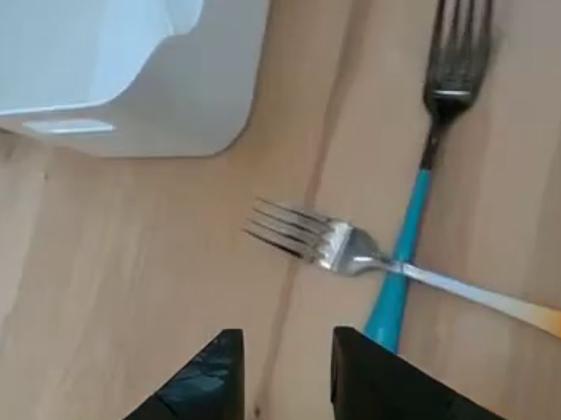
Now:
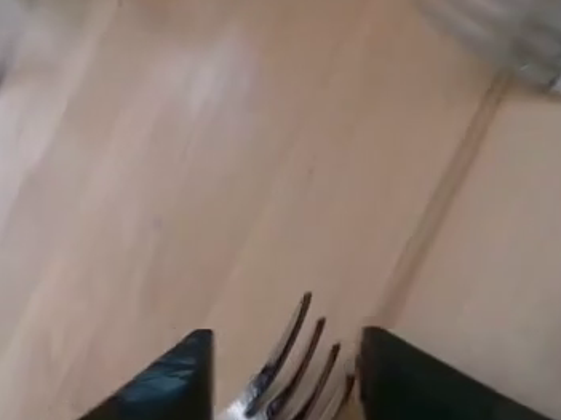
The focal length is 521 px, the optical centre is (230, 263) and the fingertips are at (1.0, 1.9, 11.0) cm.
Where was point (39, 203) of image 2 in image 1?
[22, 333]
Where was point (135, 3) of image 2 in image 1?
[60, 179]
